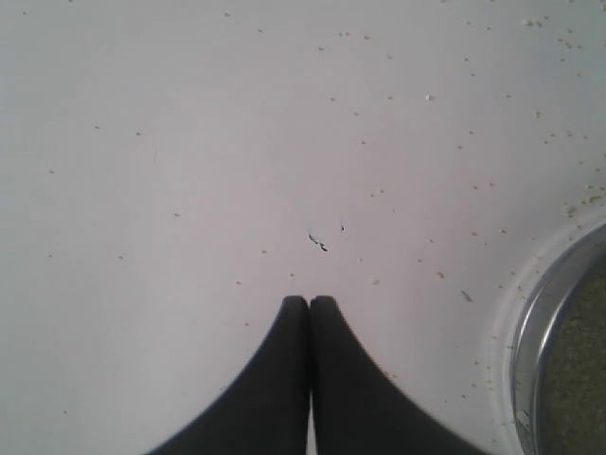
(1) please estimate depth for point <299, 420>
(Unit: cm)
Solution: 6.9
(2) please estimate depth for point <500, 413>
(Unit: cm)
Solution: 26.3
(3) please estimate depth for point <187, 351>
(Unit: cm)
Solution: 27.5
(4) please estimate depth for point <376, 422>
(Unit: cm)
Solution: 6.6
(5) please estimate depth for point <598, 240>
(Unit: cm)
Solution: 26.0
